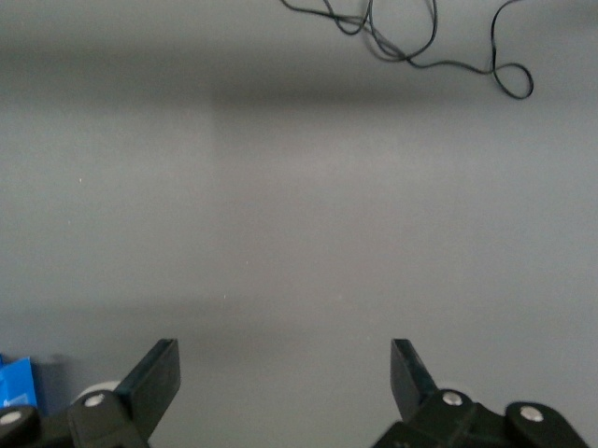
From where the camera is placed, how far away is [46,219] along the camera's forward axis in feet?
1.871

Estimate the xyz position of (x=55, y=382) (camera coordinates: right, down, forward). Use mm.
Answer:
(-403, 258, 587)

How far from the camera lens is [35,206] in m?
0.568

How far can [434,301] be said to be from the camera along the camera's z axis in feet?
1.991

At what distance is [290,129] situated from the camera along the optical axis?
577 millimetres

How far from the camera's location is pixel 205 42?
0.562 meters

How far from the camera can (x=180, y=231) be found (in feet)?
1.907

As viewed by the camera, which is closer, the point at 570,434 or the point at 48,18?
the point at 570,434

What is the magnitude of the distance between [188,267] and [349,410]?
364 millimetres

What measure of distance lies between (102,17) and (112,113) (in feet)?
0.482

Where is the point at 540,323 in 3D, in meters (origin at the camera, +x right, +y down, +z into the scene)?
(0.412, 0.169, 0.617)

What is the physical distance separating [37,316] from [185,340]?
240mm

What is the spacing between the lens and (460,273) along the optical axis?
0.605 metres

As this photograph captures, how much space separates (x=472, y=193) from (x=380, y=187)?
0.154 m

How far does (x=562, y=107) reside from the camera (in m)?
0.591

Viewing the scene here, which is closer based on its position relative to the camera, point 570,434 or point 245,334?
point 570,434

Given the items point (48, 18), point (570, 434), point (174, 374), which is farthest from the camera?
point (48, 18)

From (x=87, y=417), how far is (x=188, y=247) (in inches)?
19.70

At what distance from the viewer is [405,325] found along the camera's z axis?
1.993 feet

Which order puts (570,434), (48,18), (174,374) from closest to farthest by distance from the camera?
1. (570,434)
2. (174,374)
3. (48,18)

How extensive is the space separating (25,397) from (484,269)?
2.462 feet

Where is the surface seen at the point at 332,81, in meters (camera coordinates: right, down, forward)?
(0.049, -0.229, 0.574)

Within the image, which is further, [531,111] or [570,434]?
[531,111]
